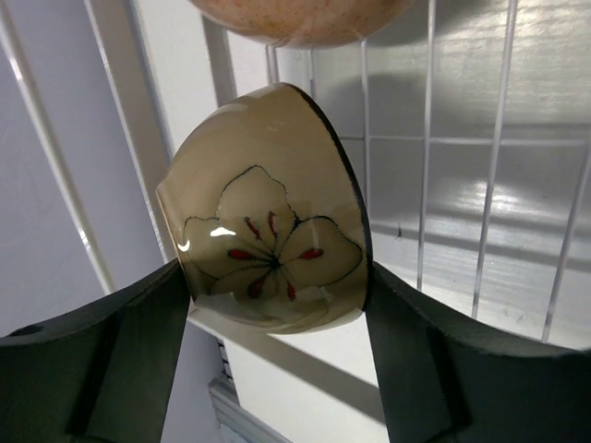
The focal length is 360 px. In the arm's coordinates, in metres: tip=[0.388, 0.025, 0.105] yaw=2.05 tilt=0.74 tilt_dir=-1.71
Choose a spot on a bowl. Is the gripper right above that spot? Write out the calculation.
Bowl: at (259, 194)
Spot straight below the gripper: (279, 266)
Offset right in the image ≈ 0.009 m (measured parallel to the ground, though from here the point appears left of the landing spot)
Offset up in the image ≈ 0.041 m
Image right, in the arm's axes = (cos(yaw), sin(yaw)) = (cos(2.05), sin(2.05)) = (-0.461, 0.887)
Image up, in the arm's axes = (-sin(yaw), cos(yaw)) = (-0.887, -0.461)
Move = offset right · image right + offset up · image up = 0.009 · (-0.461, 0.887) + 0.041 · (-0.887, -0.461) = (-0.041, -0.011) m
Target = tip + move = (0.388, 0.025) + (-0.041, -0.011) = (0.347, 0.014) m
Distance to move = √((-0.041)² + (-0.011)²) = 0.042 m
Lined up (within 0.02 m)? 0.042 ≥ 0.02, so no
